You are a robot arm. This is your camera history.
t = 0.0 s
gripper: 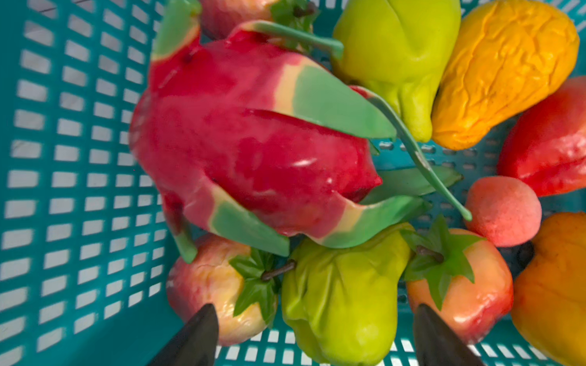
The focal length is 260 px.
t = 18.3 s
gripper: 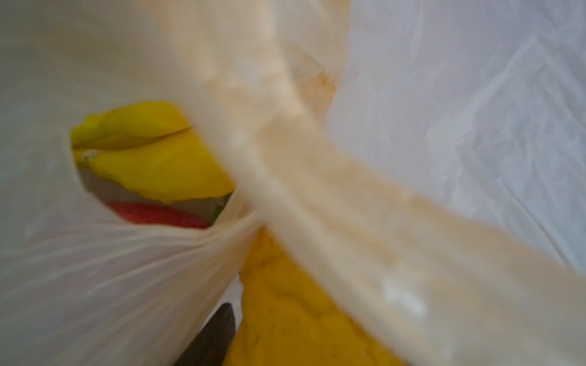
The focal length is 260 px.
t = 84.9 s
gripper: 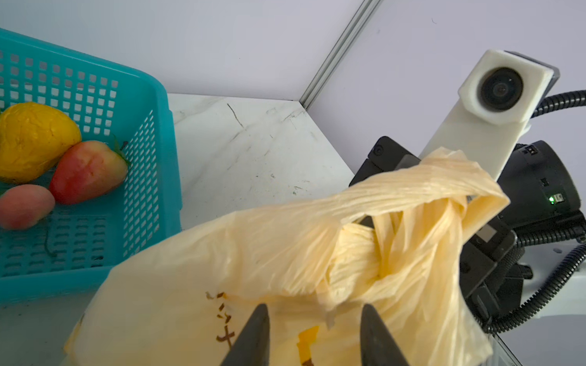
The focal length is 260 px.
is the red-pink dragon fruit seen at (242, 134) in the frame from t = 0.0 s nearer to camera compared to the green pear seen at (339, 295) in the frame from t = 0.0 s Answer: Yep
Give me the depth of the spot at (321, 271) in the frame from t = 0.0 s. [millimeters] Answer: Roughly 129 mm
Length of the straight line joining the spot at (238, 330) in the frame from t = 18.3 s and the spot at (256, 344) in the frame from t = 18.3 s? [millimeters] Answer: Roughly 9 mm
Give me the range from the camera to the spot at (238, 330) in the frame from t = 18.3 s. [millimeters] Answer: Roughly 76 mm
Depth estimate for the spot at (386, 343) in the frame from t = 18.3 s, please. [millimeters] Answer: Roughly 73 mm
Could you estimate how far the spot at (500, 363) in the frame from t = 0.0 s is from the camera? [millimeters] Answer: Roughly 151 mm
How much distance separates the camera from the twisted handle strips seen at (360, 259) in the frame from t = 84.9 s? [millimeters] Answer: Roughly 105 mm
